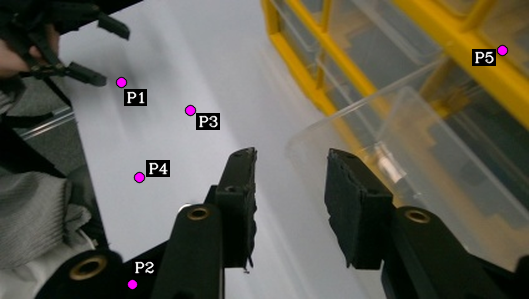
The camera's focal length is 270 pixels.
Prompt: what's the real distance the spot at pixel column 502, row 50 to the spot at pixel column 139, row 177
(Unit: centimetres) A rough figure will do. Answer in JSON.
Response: {"answer_cm": 38}

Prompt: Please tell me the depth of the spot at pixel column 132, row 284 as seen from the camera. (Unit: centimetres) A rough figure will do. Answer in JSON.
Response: {"answer_cm": 6}

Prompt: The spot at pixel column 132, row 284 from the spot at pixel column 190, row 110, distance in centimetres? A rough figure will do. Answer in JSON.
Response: {"answer_cm": 36}

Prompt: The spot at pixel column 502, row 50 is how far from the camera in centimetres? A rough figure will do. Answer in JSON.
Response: {"answer_cm": 13}

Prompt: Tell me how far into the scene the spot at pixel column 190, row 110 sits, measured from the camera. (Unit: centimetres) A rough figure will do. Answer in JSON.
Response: {"answer_cm": 40}

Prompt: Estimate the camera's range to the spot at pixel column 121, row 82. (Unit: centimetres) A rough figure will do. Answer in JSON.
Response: {"answer_cm": 44}

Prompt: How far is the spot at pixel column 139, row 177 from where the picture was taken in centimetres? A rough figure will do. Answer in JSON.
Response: {"answer_cm": 37}

